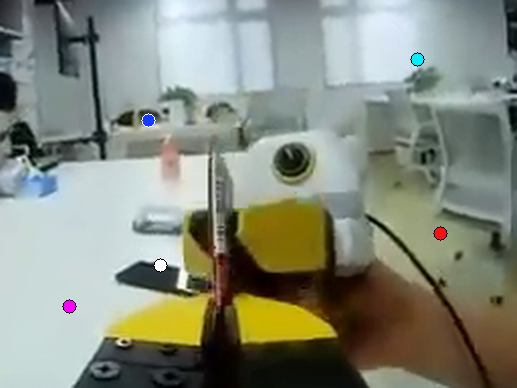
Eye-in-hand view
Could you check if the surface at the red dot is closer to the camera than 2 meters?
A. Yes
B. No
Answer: B
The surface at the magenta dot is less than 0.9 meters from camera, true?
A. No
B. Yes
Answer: B
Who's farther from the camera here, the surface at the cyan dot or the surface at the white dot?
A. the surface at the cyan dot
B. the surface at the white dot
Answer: A
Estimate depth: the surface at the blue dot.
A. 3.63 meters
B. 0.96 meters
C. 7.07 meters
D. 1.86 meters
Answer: A
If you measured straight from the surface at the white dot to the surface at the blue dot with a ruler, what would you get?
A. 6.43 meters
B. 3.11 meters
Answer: B
